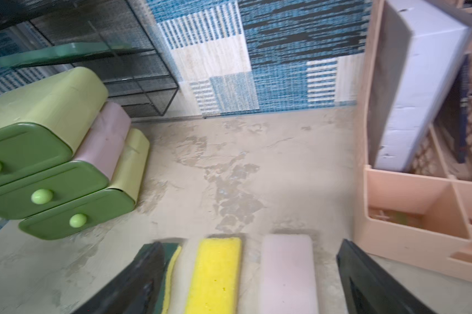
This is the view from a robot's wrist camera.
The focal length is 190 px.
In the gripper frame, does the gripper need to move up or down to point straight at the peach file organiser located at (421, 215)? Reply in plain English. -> Shift down.
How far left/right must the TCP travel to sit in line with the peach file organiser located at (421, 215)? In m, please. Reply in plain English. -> Close to 0.232 metres to the right.
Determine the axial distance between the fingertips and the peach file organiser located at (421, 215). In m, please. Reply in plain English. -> 0.132 metres along the approach axis.
